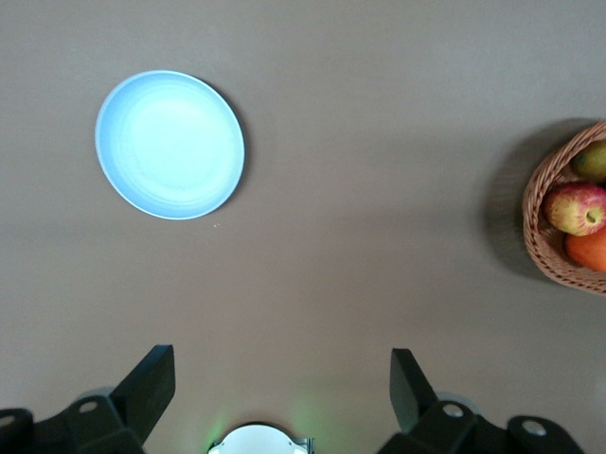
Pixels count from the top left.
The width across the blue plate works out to 20.0 cm.
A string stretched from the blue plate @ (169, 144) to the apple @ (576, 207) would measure 55.0 cm.
